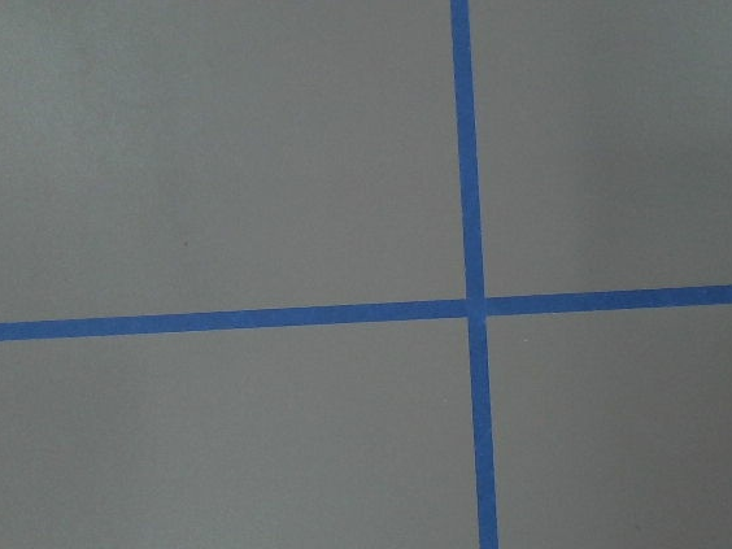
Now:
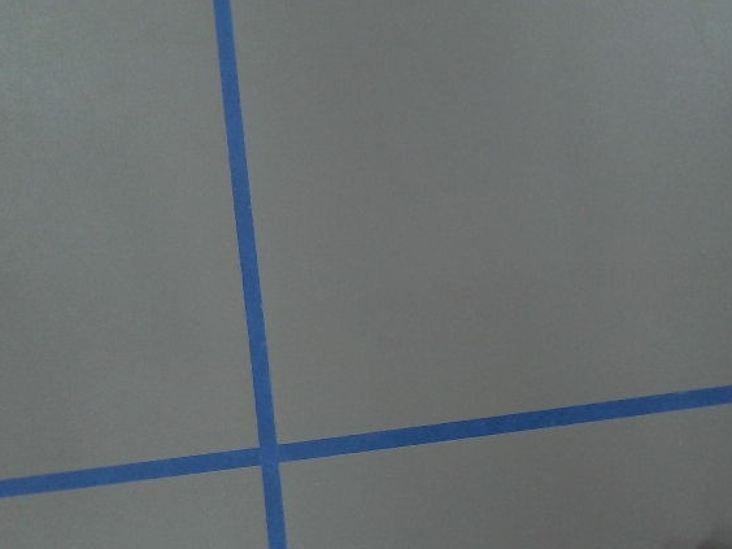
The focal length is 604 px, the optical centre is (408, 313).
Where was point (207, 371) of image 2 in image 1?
[417, 217]
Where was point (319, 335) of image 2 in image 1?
[536, 188]
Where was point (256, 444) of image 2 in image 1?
[463, 296]
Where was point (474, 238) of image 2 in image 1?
[708, 97]
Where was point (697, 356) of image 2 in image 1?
out of view
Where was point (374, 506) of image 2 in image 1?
[581, 368]
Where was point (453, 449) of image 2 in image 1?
[669, 316]
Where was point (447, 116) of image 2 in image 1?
out of view
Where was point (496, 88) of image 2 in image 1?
out of view
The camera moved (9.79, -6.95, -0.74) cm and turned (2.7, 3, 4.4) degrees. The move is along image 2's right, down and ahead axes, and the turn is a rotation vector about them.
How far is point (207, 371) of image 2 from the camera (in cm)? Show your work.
Match in image 1: (417, 217)
Lens distortion: small
With the camera's turn undone = (417, 217) rotated by (-2.7, -3, -4.4) degrees = (379, 247)
Disparity in x = 379 − 207 = 172 px
Pixels from centre = 379 − 408 = -29 px
Depth = (focal length × move right − pixels from centre × move ahead) / disparity = (604 × 9.79 − (-29) × (-0.74)) / 172 = (5913.16 − 21.46) / 172 = 5891.7 / 172 = 34.3 cm
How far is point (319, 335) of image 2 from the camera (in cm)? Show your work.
Match in image 1: (536, 188)
Lens distortion: small
With the camera's turn undone = (536, 188) rotated by (-2.7, -3, -4.4) degrees = (494, 210)
Disparity in x = 494 − 319 = 175 px
Pixels from centre = 494 − 408 = 86 px
Depth = (focal length × move right − pixels from centre × move ahead) / disparity = (604 × 9.79 − 86 × (-0.74)) / 175 = (5913.16 − (-63.64)) / 175 = 5976.8 / 175 = 34.2 cm
